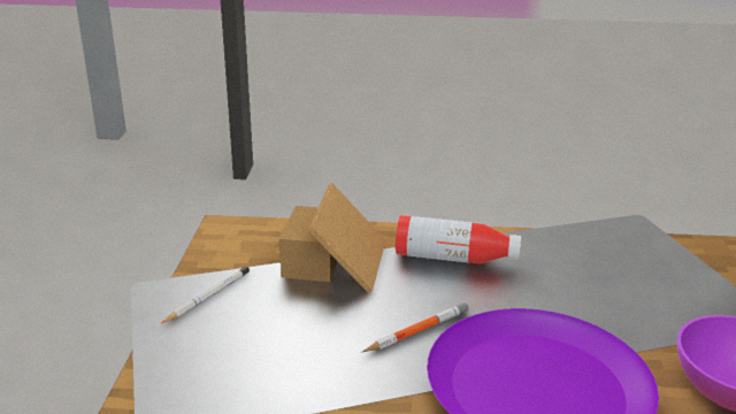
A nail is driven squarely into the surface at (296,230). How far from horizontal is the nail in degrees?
90
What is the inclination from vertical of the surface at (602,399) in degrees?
90
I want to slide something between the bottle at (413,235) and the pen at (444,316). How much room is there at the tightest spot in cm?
8.6
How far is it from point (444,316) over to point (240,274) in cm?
25.2
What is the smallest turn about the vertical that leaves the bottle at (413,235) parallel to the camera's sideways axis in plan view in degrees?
11
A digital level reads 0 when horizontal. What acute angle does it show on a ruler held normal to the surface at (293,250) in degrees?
0
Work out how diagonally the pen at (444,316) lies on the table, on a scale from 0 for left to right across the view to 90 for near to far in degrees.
36
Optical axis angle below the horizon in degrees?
27
